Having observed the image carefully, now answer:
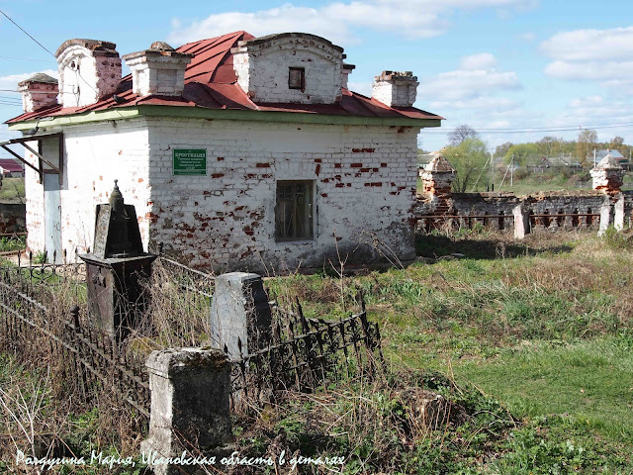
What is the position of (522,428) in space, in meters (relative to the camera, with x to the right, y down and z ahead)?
(1.69, 1.57, 5.47)

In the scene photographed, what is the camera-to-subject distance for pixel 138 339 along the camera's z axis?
270 inches

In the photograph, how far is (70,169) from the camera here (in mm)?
13469

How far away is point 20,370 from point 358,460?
12.4 ft

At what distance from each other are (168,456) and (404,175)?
10.2 metres

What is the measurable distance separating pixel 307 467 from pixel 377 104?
33.5ft

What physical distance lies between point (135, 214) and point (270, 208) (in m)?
4.07

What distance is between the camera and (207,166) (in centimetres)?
1147

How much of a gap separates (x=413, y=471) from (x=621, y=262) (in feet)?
30.0

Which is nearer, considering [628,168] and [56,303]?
[56,303]

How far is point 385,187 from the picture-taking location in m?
13.5

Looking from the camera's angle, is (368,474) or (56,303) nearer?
(368,474)

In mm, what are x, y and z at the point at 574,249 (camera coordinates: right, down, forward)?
(5753, 276, 14914)

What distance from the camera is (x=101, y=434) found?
5188 millimetres

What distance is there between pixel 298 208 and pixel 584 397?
24.4 feet

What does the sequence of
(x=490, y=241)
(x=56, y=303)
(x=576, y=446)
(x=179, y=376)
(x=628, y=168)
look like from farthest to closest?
(x=628, y=168)
(x=490, y=241)
(x=56, y=303)
(x=576, y=446)
(x=179, y=376)

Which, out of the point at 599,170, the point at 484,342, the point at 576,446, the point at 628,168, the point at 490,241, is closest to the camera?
the point at 576,446

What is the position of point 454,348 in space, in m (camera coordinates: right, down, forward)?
(1.65, 1.33, 7.97)

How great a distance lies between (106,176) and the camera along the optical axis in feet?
40.0

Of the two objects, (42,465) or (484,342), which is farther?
(484,342)

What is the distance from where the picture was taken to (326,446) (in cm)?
489

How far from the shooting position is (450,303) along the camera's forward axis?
9.45 m

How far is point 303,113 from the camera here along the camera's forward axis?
39.8 feet
